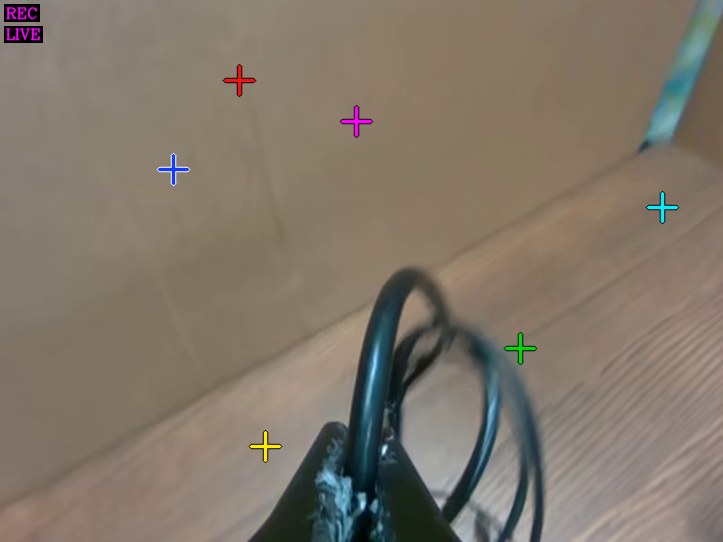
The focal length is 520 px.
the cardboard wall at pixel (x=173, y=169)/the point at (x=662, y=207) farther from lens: The point at (x=662, y=207).
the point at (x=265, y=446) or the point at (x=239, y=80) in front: The point at (x=239, y=80).
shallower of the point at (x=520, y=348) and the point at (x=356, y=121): The point at (x=356, y=121).
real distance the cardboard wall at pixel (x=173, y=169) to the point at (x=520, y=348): 46 centimetres.
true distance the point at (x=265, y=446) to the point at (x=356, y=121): 38 centimetres.
